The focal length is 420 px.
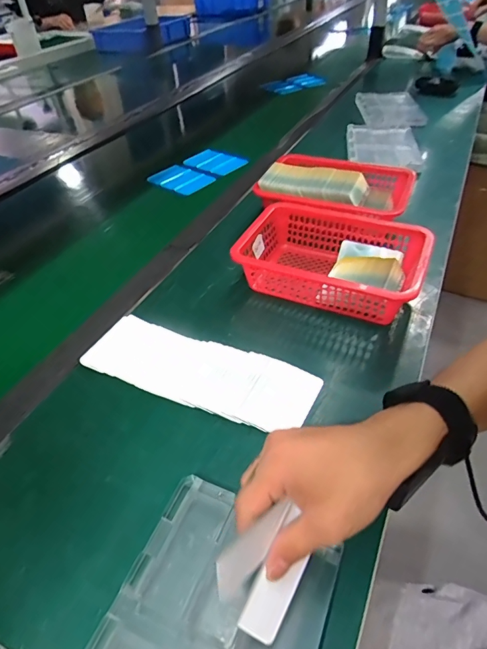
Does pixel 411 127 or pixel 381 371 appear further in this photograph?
pixel 411 127

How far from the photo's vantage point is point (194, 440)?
0.393 m

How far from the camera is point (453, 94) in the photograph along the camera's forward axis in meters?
1.294

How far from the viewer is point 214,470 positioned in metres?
0.374

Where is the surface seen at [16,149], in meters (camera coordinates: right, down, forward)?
(-0.719, -0.554, 1.328)

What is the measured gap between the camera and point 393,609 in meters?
0.463

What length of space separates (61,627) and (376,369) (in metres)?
0.350

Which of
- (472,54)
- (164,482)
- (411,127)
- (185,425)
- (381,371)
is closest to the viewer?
(164,482)

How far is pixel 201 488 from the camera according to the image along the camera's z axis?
0.342 m

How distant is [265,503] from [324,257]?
16.49 inches

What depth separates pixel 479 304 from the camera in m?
1.710

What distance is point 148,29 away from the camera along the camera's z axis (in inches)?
79.09

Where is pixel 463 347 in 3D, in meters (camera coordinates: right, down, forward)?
(0.827, 0.087, 1.579)

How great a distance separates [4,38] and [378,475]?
263.8 cm

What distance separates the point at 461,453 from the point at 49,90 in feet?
7.487

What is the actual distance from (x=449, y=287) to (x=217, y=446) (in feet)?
6.099

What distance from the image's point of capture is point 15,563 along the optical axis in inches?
12.60

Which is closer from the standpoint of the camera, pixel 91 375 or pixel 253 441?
pixel 253 441

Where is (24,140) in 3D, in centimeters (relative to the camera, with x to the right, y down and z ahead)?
(-69.0, -58.0, 132.0)

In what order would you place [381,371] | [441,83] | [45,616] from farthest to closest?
[441,83] → [381,371] → [45,616]

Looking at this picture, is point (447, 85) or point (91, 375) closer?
point (91, 375)

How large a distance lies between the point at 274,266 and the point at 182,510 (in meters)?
0.281

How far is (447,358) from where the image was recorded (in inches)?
60.65
